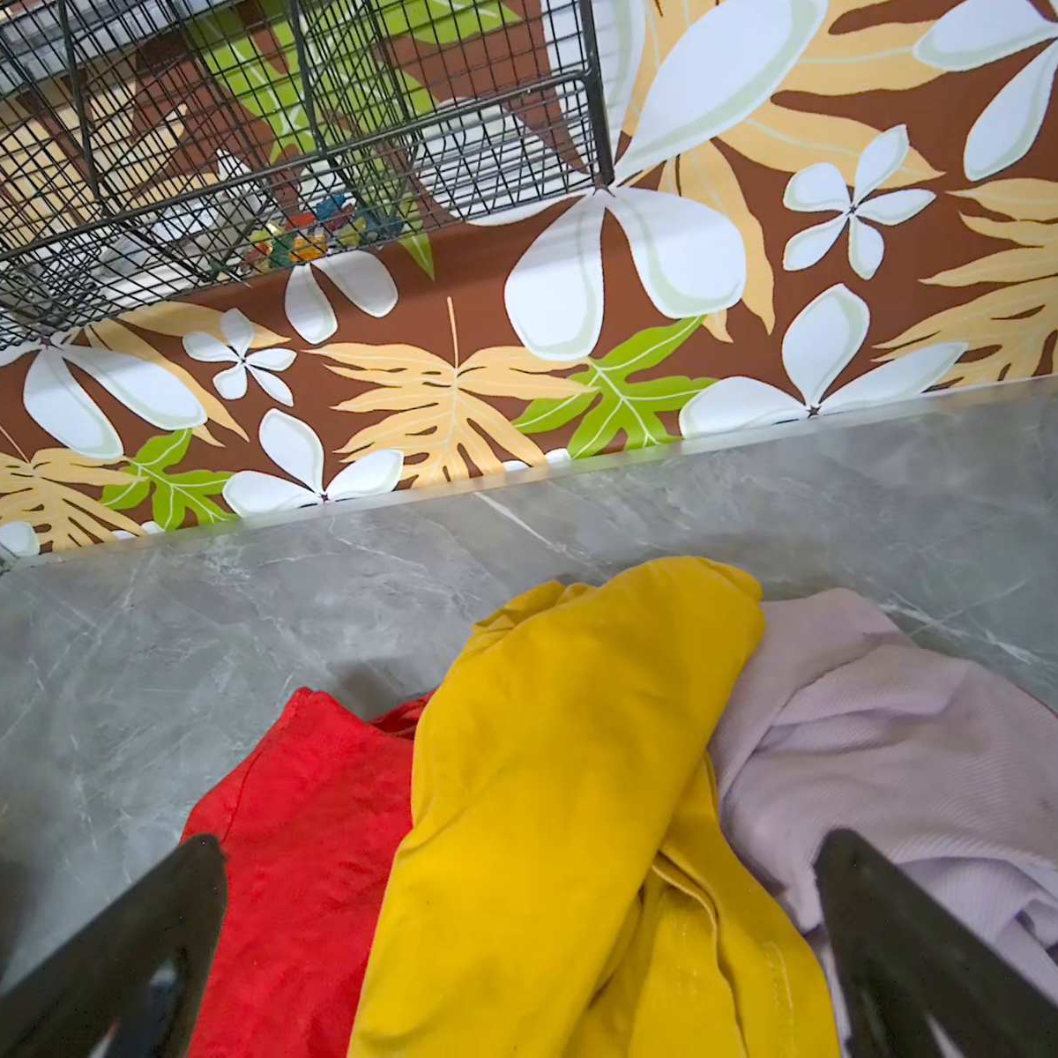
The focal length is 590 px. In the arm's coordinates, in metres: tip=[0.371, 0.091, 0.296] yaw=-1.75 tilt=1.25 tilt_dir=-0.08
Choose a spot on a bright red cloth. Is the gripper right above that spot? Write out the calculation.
Bright red cloth: at (309, 813)
Spot straight below the gripper: (652, 1021)
Error right in the picture ≈ -0.187 m
Error up in the picture ≈ 0.100 m
Picture right, in the arm's axes = (cos(yaw), sin(yaw)) = (cos(-1.75), sin(-1.75)) = (-0.178, -0.984)
Picture up, in the arm's axes = (-sin(yaw), cos(yaw)) = (0.984, -0.178)
Move = error right * picture right + error up * picture up = -0.187 * (-0.178, -0.984) + 0.100 * (0.984, -0.178) = (0.132, 0.166) m
New position = tip + move = (0.371, 0.091) + (0.132, 0.166) = (0.503, 0.257) m
Length of the move = sqrt(0.132^2 + 0.166^2) = 0.212 m
Lined up (within 0.02 m)? 0.212 >= 0.02, so no
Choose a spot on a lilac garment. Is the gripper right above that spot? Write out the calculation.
Lilac garment: at (879, 736)
Spot straight below the gripper: (652, 1021)
Error right in the picture ≈ 0.113 m
Error up in the picture ≈ 0.087 m
Picture right, in the arm's axes = (cos(yaw), sin(yaw)) = (cos(-1.75), sin(-1.75)) = (-0.178, -0.984)
Picture up, in the arm's axes = (-sin(yaw), cos(yaw)) = (0.984, -0.178)
Move = error right * picture right + error up * picture up = 0.113 * (-0.178, -0.984) + 0.087 * (0.984, -0.178) = (0.065, -0.127) m
New position = tip + move = (0.371, 0.091) + (0.065, -0.127) = (0.436, -0.036) m
Length of the move = sqrt(0.065^2 + (-0.127)^2) = 0.143 m
Lined up (within 0.02 m)? 0.143 >= 0.02, so no
